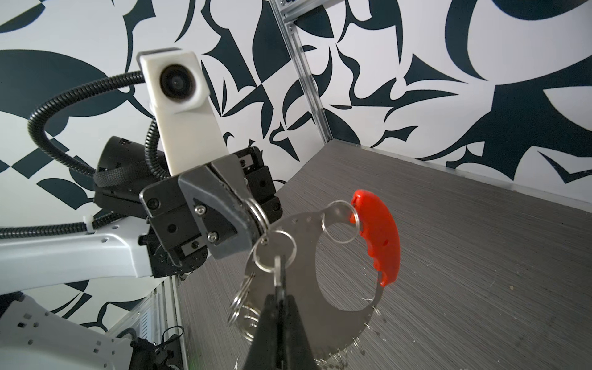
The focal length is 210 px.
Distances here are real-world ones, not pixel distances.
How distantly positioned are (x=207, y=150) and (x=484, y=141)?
0.538m

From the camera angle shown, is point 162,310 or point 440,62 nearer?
point 440,62

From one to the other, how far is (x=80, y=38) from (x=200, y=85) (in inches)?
20.41

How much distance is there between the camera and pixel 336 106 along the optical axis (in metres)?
0.702

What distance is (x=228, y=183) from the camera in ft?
0.432

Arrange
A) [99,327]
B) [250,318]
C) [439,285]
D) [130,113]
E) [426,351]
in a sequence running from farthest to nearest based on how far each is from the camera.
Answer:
[99,327] → [130,113] → [439,285] → [426,351] → [250,318]

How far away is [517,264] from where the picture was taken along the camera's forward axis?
0.324 m

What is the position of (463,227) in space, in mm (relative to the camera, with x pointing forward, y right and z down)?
(392, 343, 73)

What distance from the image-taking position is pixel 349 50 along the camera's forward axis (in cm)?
53.0

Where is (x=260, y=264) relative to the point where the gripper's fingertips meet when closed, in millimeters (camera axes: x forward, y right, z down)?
(8, -10, -15)

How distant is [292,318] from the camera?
7.5cm

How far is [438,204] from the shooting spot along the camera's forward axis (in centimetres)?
44.3

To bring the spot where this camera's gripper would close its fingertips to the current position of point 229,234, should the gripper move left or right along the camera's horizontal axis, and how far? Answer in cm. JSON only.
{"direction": "left", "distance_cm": 3.8}

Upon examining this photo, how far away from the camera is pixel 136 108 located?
51.3cm

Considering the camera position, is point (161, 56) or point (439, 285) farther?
point (439, 285)

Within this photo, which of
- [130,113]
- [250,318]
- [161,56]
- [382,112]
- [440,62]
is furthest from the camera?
[382,112]

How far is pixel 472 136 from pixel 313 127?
48.5 centimetres

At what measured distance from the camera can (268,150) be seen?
74.4 cm

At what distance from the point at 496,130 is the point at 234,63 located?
0.628 m

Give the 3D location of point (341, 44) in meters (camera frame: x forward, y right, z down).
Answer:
(0.537, 0.152, -0.348)

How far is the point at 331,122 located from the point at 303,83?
0.169 metres

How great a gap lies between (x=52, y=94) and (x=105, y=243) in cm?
42.0

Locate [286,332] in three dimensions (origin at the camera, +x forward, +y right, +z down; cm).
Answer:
(7.0, 0.1, 4.6)

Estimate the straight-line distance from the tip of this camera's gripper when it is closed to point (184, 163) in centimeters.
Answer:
12.2

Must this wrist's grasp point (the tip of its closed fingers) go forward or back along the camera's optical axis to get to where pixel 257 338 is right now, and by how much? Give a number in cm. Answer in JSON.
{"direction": "back", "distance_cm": 2.6}

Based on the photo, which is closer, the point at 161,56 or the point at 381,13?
the point at 161,56

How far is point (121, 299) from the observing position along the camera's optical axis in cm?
64.5
